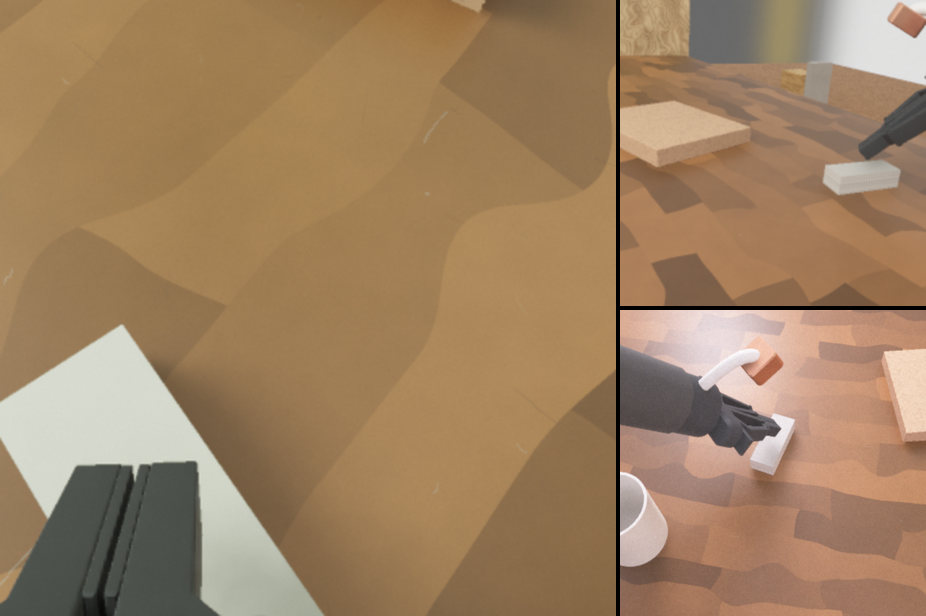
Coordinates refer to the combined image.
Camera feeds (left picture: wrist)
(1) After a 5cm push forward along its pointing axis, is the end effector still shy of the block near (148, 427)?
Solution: no
